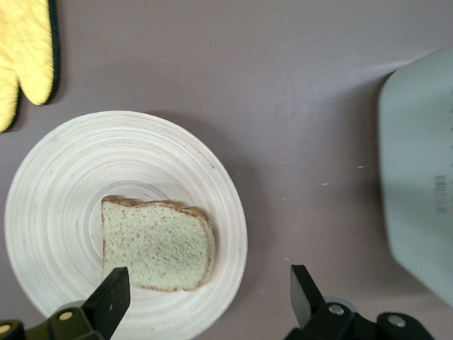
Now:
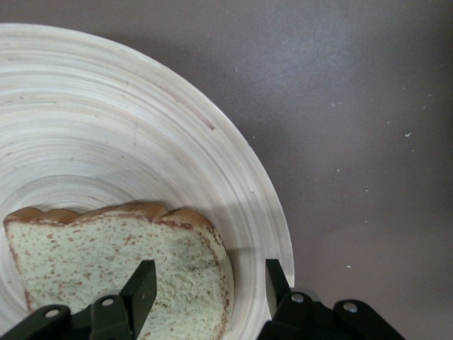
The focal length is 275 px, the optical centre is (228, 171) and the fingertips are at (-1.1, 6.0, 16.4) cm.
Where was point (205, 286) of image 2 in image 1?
[199, 249]
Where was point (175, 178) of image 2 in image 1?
[192, 190]
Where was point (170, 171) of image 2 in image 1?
[189, 186]
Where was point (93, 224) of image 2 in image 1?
[146, 208]
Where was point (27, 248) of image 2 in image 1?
[110, 216]
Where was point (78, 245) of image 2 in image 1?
[136, 218]
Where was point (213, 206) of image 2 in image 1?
[209, 207]
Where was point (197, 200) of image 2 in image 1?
[201, 203]
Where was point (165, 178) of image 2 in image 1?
[186, 189]
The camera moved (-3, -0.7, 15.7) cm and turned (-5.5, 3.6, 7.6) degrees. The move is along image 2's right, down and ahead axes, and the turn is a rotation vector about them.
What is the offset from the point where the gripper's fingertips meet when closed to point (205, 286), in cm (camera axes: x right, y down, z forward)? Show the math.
Match in image 1: (199, 249)
Lens distortion: small
Corrected for the turn = (199, 249) rotated by (5.5, -3.6, -7.6) degrees = (191, 226)
Parallax in y = 226 − 286 = -60 px
Pixels from centre = 226 − 171 = 55 px
Depth = (focal length × move down − pixels from centre × move ahead) / parallax = (275 × (-0.7) − 55 × 15.7) / (-60) = (-192.5 − 863.5) / (-60) = -1056 / (-60) = 17.6 cm
Right of the camera = (x − centre x) × depth / focal length = (205 − 228) × 17.6 / 275 = -1.5 cm
Down from the camera = (y − centre y) × depth / focal length = (286 − 171) × 17.6 / 275 = 7.4 cm
Offset = (right, down, depth) − fingertips = (-1.5, 7.4, 17.6) − (-1.1, 6.0, 16.4) = (-0.4, 1.4, 1.2) cm
Between the fingers? maybe
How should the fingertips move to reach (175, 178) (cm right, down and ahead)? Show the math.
Match in image 1: (192, 190)
Lens distortion: small
Corrected for the turn = (192, 190) rotated by (5.5, -3.6, -7.6) degrees = (176, 169)
Parallax in y = 169 − 178 = -9 px, too small to triangulate
Depth ≈ 17.3 cm
Right of the camera = (x − centre x) × depth / focal length = (175 − 228) × 17.3 / 275 = -3.3 cm
Down from the camera = (y − centre y) × depth / focal length = (178 − 171) × 17.3 / 275 = 0.4 cm
Offset = (right, down, depth) − fingertips = (-3.3, 0.4, 17.3) − (-1.1, 6.0, 16.4) = (-2.2, -5.6, 0.9) cm
Between the fingers? no
